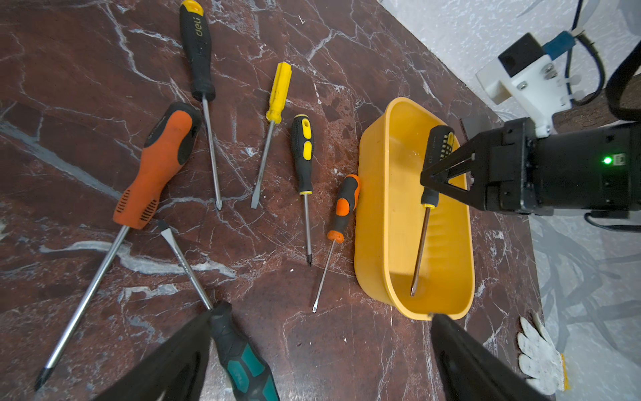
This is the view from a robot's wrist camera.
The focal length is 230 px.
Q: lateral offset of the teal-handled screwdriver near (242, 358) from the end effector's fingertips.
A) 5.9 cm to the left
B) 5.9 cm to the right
A

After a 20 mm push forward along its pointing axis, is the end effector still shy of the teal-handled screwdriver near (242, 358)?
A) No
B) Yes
B

